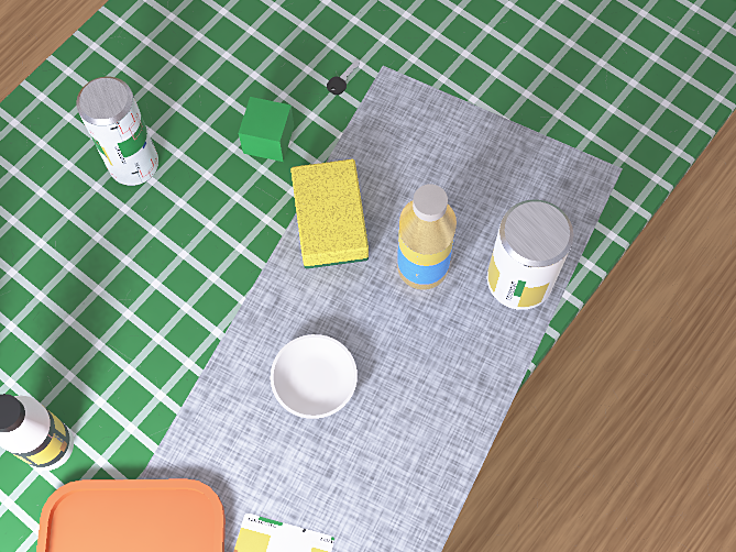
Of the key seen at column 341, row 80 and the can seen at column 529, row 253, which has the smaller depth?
the can

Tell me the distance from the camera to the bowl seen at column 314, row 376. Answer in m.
about 1.006 m

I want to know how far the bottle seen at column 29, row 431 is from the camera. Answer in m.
about 0.887 m

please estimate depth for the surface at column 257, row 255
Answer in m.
about 1.057 m

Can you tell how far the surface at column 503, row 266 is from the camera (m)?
about 0.960 m

